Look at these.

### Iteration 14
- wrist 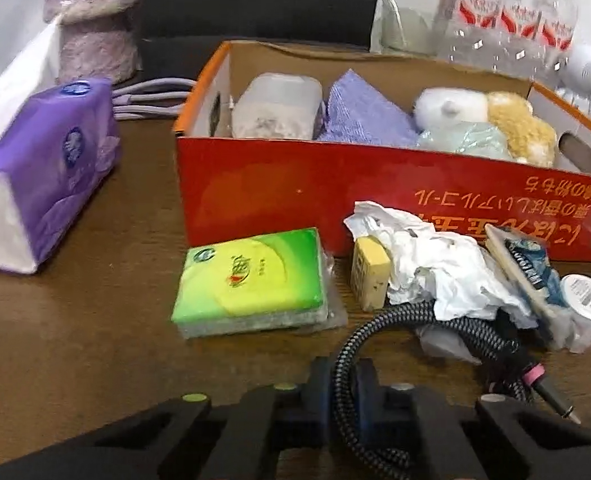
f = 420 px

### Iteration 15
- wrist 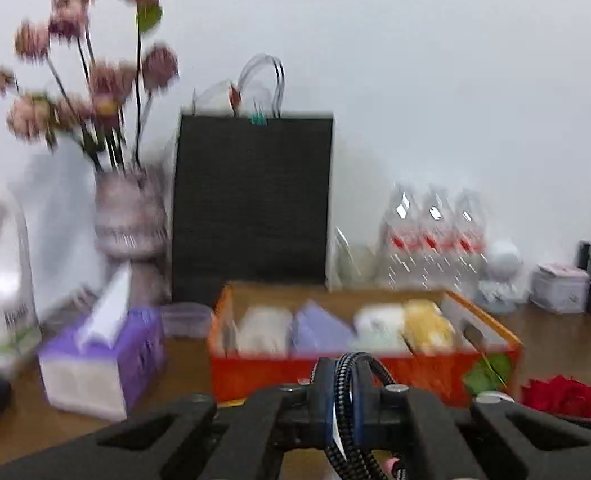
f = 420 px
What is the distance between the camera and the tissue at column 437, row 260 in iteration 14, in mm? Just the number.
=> 187
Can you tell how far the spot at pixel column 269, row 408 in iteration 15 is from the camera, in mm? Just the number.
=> 88
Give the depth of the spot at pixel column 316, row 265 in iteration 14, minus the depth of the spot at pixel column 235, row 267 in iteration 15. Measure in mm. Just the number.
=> -479
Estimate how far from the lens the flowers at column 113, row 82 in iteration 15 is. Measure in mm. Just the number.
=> 523
